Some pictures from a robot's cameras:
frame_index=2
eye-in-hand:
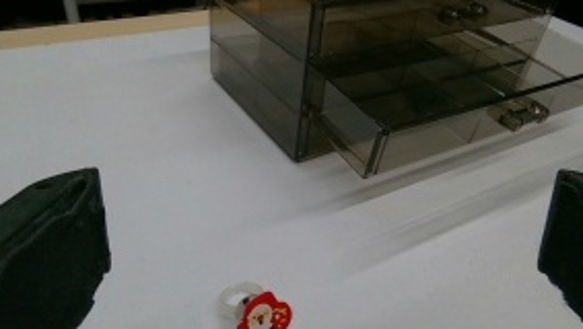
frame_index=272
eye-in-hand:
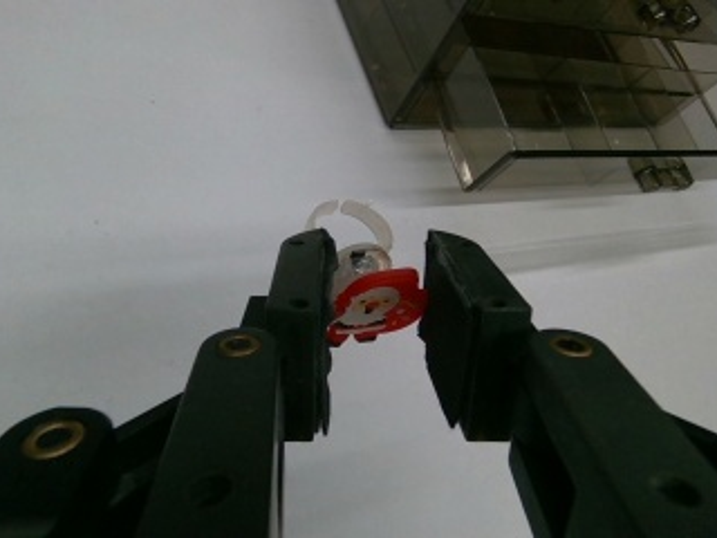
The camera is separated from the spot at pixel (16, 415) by 0.15 meters.
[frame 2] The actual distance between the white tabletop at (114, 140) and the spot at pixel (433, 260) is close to 0.21 meters.
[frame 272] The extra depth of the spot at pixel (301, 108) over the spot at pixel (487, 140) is 0.04 meters.
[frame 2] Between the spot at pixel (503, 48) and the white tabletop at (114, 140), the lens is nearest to the white tabletop at (114, 140).
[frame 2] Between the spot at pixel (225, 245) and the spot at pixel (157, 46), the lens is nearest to the spot at pixel (225, 245).
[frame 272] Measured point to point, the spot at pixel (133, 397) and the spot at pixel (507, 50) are 0.22 meters apart.
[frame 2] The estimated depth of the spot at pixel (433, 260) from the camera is 0.23 meters.
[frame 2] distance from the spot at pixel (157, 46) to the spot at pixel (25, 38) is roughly 0.12 meters
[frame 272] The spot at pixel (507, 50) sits 0.23 meters from the camera.
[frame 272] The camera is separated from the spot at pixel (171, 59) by 0.23 meters.
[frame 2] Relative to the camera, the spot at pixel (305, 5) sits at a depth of 0.24 meters.
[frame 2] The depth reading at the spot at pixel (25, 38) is 0.41 meters.
